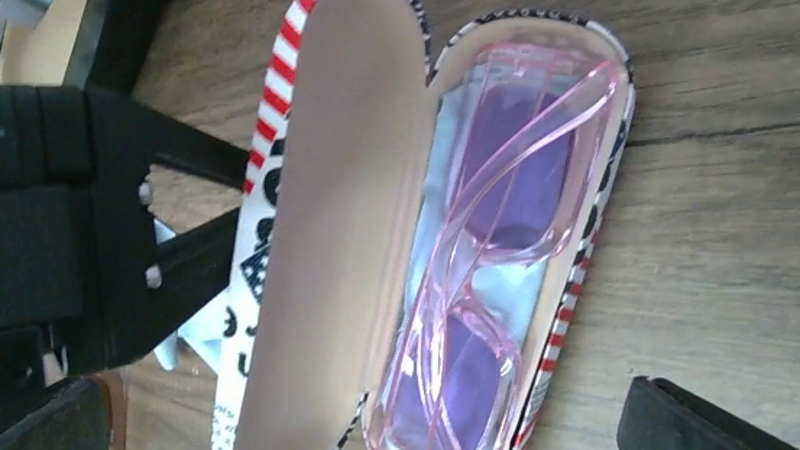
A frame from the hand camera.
Is the case at column 314, row 319 leftwards compared to the claw?
1. Yes 2. No
-> 1. Yes
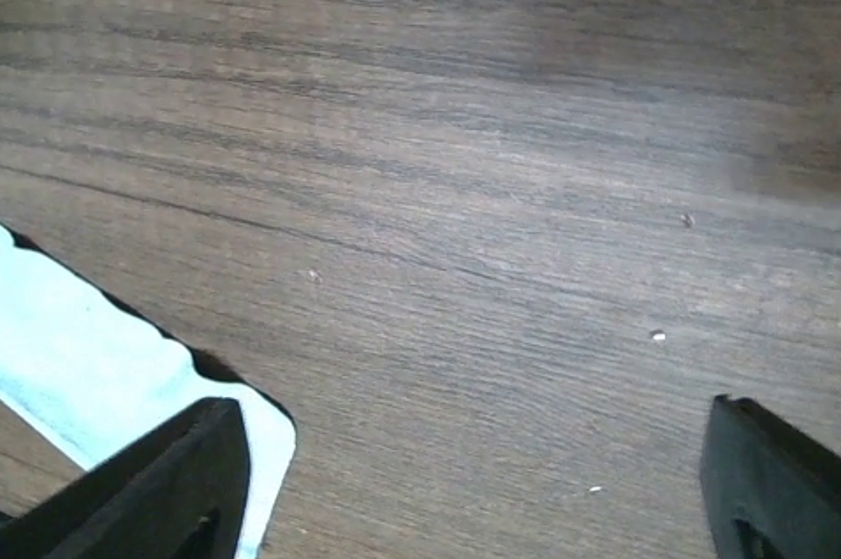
Is the light blue cloth at column 87, row 371 leftwards compared to the claw?
1. Yes 2. No
-> 1. Yes
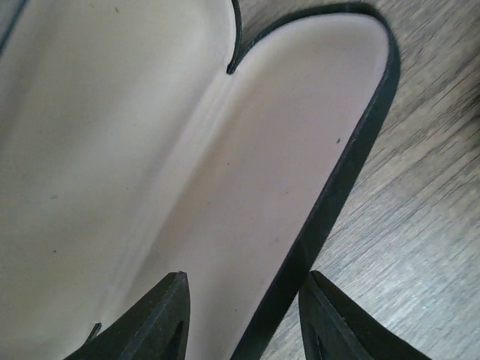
Is the case at column 167, row 148 leftwards compared to the claw?
1. No 2. Yes
-> 2. Yes
